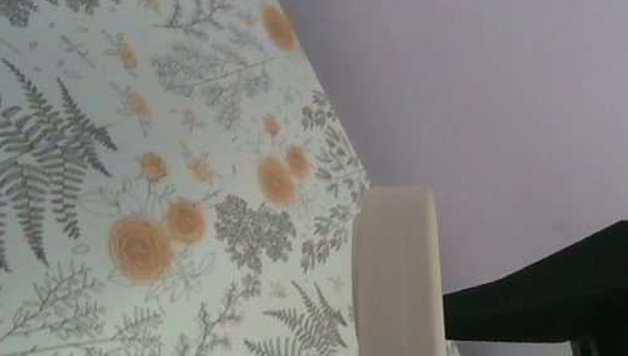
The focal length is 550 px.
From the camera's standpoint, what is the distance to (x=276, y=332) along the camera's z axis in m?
0.392

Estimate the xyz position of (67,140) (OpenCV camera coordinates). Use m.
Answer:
(-0.134, -0.020, 0.325)

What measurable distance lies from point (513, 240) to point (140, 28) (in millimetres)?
432

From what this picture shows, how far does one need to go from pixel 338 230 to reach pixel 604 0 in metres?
0.328

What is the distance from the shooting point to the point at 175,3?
1.445 ft

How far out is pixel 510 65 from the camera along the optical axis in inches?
21.25

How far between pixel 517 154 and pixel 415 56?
0.151m

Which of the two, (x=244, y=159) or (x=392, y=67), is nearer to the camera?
(x=244, y=159)

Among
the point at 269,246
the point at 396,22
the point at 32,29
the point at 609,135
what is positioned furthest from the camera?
the point at 396,22

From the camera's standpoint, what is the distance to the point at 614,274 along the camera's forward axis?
0.145 m

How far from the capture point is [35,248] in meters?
0.288

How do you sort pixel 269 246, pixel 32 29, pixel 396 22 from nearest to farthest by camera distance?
pixel 32 29 → pixel 269 246 → pixel 396 22

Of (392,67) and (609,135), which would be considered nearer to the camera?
(609,135)

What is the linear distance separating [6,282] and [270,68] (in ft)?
0.980

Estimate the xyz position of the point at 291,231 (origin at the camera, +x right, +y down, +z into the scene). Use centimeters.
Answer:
(-1.6, 4.4, 44.8)

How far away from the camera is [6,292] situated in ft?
0.887

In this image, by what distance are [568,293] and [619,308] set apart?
27 mm

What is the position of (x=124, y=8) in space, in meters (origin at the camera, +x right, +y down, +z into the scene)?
(-0.125, -0.114, 0.397)

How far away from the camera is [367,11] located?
585mm

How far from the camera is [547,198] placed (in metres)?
0.565

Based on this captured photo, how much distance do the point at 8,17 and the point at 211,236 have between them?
0.167 meters

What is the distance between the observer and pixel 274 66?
517 mm

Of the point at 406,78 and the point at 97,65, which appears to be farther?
the point at 406,78
